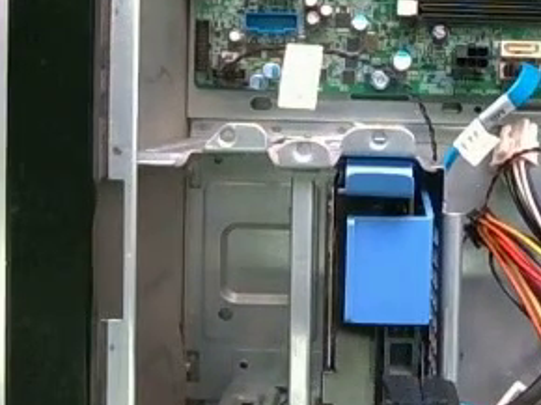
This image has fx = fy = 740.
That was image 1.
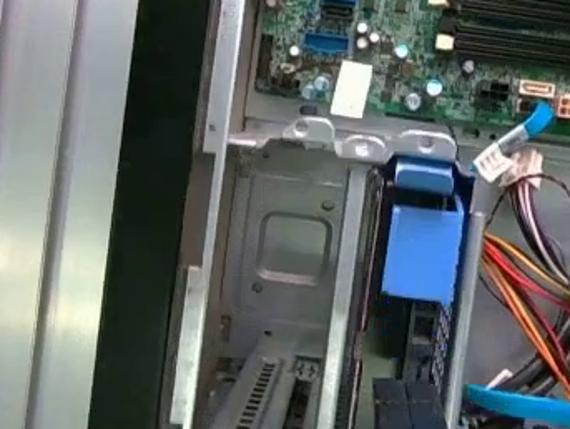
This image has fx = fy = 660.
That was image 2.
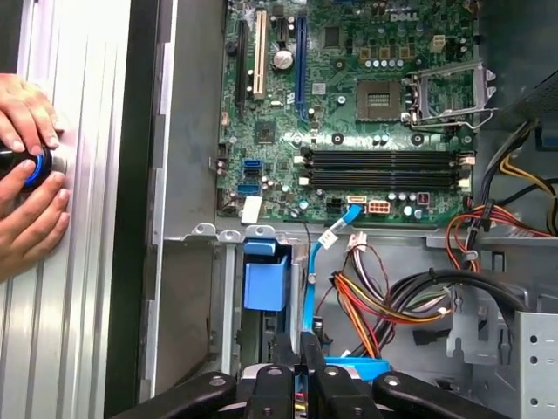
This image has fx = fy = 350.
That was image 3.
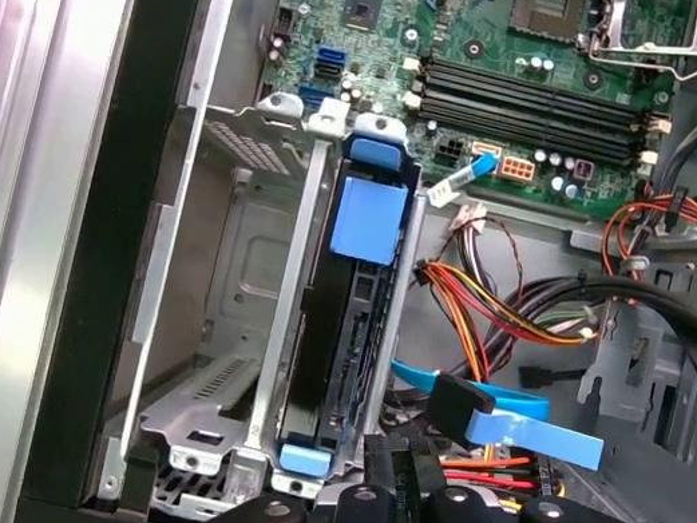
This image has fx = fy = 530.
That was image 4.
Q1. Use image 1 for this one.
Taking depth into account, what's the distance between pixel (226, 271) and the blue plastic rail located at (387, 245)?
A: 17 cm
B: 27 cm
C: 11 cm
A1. A: 17 cm

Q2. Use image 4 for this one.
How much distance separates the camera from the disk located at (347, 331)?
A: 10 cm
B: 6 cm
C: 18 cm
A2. C: 18 cm

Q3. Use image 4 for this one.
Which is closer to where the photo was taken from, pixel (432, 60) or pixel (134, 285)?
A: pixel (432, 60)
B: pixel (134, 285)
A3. B: pixel (134, 285)

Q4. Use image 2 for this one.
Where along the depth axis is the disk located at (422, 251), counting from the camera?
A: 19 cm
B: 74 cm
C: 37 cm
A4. A: 19 cm

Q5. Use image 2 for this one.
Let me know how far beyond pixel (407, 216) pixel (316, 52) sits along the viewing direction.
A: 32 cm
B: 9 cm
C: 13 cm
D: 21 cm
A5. C: 13 cm

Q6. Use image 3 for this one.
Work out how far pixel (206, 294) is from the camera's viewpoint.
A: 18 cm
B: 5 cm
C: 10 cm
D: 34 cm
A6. D: 34 cm

